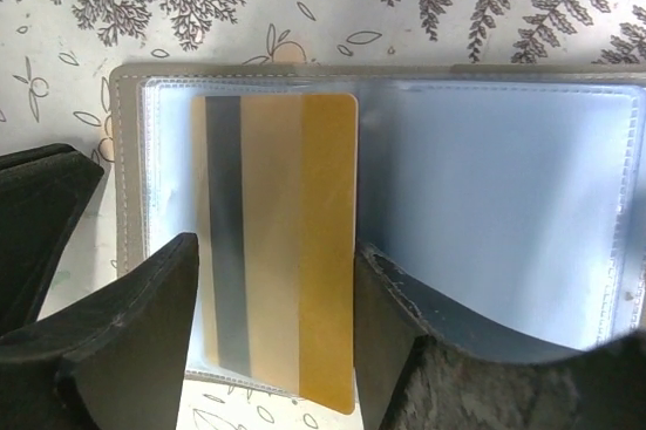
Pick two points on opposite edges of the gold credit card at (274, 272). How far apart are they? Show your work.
Real span ≈ 8.3 cm
Edge pixels: (274, 95), (274, 386)
Span in the image = 386 - 95 = 291 px
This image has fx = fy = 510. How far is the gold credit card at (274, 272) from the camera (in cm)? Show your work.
Distance = focal length × real span / span in the image = 510 × 8.3 / 291 = 14.5 cm
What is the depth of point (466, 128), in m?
0.134
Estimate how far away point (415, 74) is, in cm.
14.0
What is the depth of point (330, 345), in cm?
13.6
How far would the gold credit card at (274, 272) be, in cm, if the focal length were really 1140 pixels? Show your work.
Distance = focal length × real span / span in the image = 1140 × 8.3 / 291 = 32.5 cm
